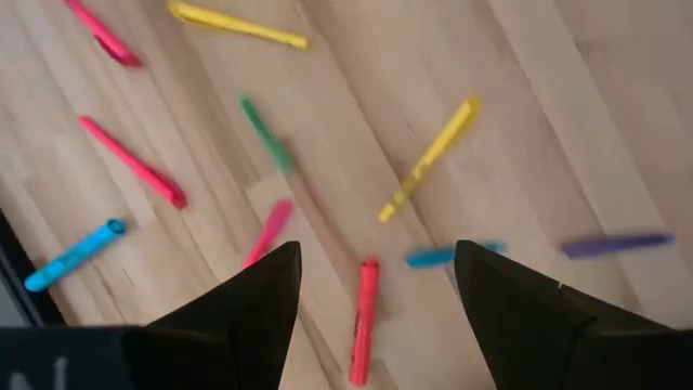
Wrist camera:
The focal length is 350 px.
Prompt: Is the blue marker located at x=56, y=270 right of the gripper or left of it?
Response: Horizontally, the blue marker located at x=56, y=270 is offset from the gripper to the left.

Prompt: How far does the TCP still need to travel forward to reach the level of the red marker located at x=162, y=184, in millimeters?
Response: The red marker located at x=162, y=184 lies ahead of the gripper tips, along the gripper axis, by 225 mm.

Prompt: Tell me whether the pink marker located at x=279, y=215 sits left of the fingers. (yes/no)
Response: Yes

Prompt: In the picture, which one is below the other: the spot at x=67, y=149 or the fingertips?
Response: In the picture, the fingertips are below the spot at x=67, y=149.

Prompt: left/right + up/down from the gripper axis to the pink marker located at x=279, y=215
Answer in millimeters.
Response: The sideways and vertical offset from the gripper's axis to the pink marker located at x=279, y=215 is 77 mm to the left and 74 mm down.

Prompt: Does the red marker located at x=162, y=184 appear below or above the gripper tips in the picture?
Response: In the picture, the red marker located at x=162, y=184 is above the gripper tips.

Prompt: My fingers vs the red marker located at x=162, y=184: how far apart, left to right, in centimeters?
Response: To be in line with the red marker located at x=162, y=184, the fingertips should slide 19.2 cm to the left.

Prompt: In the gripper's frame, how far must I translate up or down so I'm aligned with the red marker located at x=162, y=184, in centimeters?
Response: The TCP, moving up or down in the gripper frame to center on the red marker located at x=162, y=184, needs to go 4.8 cm down.

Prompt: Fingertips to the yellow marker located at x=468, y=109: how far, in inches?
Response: From the end effector fingertips to the yellow marker located at x=468, y=109 it is 9.3 in.

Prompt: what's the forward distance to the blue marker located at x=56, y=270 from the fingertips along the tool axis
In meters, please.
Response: The gripper's remaining advance to be level with the blue marker located at x=56, y=270 is 0.210 m.

